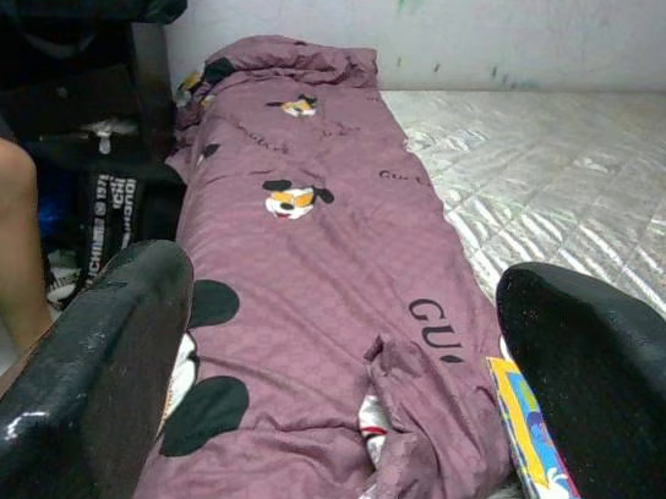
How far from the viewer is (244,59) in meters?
1.275

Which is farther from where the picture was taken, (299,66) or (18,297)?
(299,66)

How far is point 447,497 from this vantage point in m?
0.379

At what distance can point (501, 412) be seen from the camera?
0.460 m

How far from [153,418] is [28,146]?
115.7cm

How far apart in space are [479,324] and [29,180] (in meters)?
0.738

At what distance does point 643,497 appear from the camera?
65 millimetres

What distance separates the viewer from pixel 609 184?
3.210 ft

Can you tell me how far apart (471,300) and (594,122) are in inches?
36.27

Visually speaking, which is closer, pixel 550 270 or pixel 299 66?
pixel 550 270

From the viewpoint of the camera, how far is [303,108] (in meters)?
1.172

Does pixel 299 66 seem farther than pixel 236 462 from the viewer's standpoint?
Yes

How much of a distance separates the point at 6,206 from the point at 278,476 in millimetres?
681

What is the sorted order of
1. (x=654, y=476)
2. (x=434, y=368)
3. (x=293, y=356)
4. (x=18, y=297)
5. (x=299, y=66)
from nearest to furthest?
(x=654, y=476), (x=434, y=368), (x=293, y=356), (x=18, y=297), (x=299, y=66)

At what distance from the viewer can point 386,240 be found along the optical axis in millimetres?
722

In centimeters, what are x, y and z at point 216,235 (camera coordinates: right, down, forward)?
(-17.1, -2.0, 72.6)

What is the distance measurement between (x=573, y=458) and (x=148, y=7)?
1.049m

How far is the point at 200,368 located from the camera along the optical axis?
0.512 metres

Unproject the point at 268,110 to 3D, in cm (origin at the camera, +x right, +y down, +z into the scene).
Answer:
(-14.9, -32.0, 114.8)

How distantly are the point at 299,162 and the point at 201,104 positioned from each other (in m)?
0.490

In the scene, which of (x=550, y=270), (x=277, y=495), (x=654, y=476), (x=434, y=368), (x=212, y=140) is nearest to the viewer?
(x=654, y=476)

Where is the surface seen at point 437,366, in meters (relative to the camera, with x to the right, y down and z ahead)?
(0.094, 0.106, 0.456)

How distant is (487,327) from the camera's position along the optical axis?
1.870 feet
